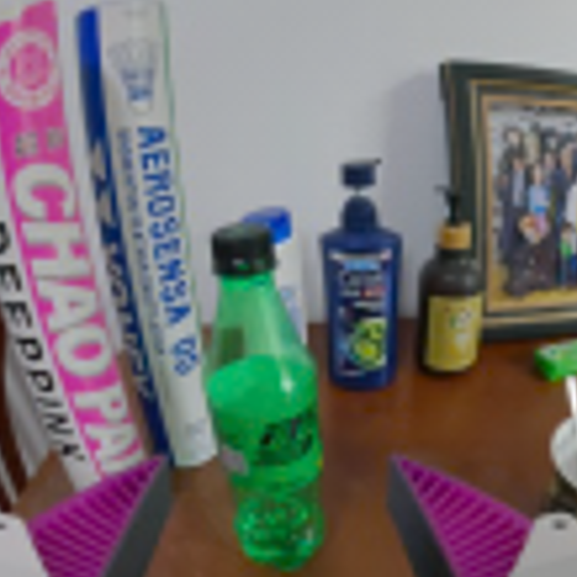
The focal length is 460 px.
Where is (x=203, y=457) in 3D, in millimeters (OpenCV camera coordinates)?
(-79, 159, 411)

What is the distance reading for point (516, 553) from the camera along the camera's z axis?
0.084 metres

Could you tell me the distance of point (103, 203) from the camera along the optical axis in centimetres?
31.1

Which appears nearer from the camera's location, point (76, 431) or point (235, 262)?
point (235, 262)

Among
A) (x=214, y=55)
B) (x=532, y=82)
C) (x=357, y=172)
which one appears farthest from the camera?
(x=214, y=55)

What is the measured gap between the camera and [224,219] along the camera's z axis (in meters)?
0.612

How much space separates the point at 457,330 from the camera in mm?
475

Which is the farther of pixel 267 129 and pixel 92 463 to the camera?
pixel 267 129

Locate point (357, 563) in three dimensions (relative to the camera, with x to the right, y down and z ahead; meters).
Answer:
(0.052, 0.204, 0.298)

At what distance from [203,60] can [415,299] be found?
43.0 centimetres

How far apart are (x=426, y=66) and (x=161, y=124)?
0.386 metres

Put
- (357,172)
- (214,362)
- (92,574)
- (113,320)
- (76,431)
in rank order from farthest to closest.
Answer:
(113,320), (357,172), (76,431), (214,362), (92,574)

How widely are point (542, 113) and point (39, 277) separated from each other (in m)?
0.577

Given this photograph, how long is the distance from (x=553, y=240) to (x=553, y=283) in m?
0.057

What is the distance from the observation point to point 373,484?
37.3 centimetres

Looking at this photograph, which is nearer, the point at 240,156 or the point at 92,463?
the point at 92,463

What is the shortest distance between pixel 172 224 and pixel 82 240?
0.084 m

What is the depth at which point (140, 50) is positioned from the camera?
0.273 m

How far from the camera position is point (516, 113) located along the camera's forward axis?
50.1cm

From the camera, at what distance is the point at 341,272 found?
44.9cm

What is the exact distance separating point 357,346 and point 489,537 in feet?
1.250

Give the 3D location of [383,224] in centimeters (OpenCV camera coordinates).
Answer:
(12.7, -8.5, 60.6)

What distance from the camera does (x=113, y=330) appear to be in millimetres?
676
